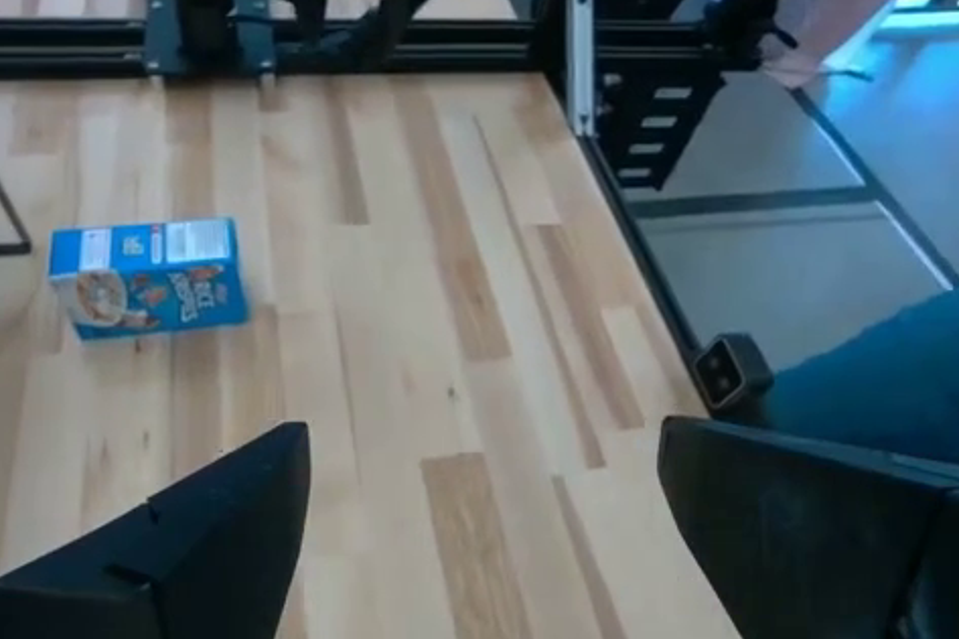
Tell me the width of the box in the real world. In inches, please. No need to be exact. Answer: 3
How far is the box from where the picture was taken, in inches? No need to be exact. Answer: 17
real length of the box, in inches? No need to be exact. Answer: 5
